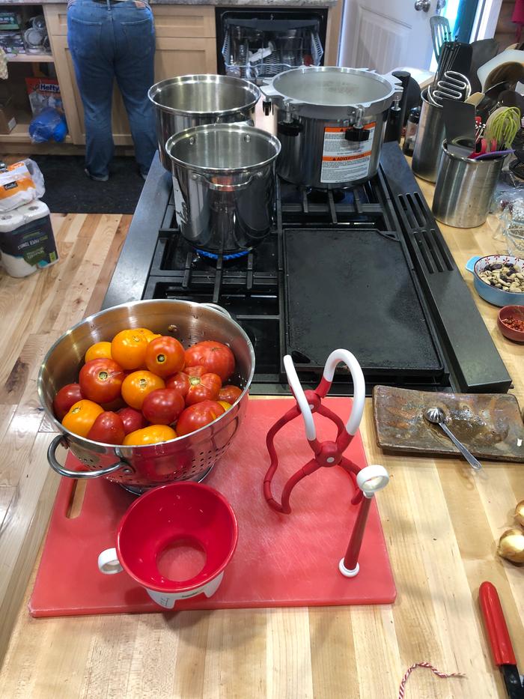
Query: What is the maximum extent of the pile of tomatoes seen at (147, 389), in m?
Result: ~0.255 metres
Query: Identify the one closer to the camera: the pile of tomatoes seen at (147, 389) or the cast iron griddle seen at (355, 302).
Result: the pile of tomatoes
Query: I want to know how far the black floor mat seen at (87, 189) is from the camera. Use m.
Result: ~3.375 metres
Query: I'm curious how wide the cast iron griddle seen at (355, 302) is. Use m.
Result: ~0.275 metres
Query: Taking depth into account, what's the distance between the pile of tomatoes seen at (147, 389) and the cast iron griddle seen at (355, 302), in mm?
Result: ~465 millimetres
